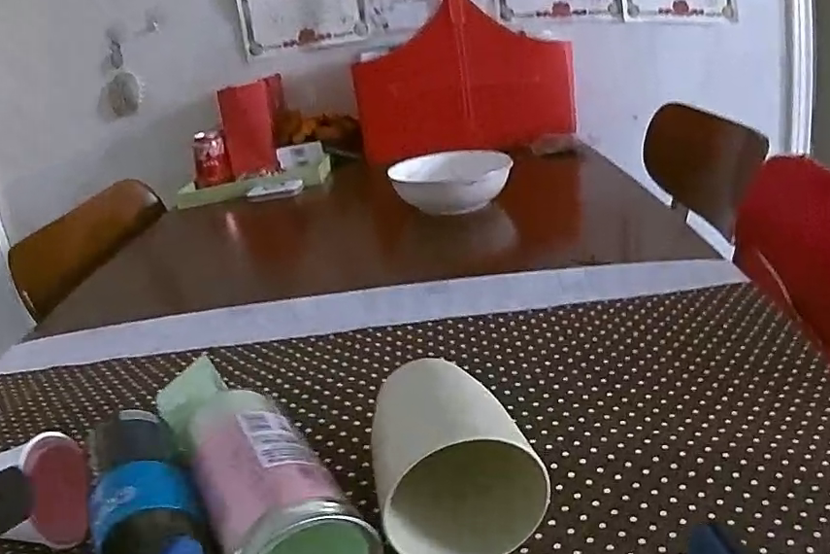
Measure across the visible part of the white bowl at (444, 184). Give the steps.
True size ≈ 14.6 cm
Edge pixels: (394, 187), (506, 179)
Size in the image = √((506 - 394)² + (187 - 179)²) = 112 px
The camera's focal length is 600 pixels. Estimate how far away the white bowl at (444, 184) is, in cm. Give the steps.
Depth = focal length × true size / size in the image = 600 × 14.6 / 112 = 78.2 cm
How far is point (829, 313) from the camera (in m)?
0.543
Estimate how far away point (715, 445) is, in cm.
33.9
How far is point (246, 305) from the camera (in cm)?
58.9
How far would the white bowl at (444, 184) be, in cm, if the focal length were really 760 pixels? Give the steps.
Depth = focal length × true size / size in the image = 760 × 14.6 / 112 = 99.1 cm
